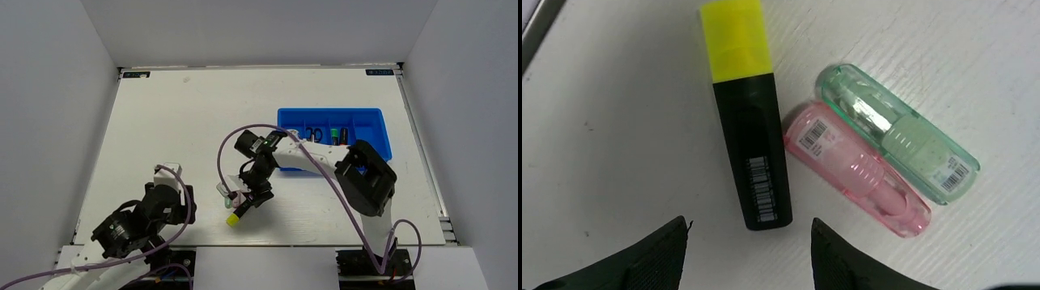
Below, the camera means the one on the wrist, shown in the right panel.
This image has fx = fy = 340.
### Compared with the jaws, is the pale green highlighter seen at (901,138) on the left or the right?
right

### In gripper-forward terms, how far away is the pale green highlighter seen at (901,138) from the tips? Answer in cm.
3.1 centimetres

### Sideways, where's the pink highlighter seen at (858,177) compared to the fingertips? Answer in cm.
right 5.1 centimetres

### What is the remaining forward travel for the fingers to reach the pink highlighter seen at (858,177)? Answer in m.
0.022 metres

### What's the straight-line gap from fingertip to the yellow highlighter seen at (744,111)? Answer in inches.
1.9 inches

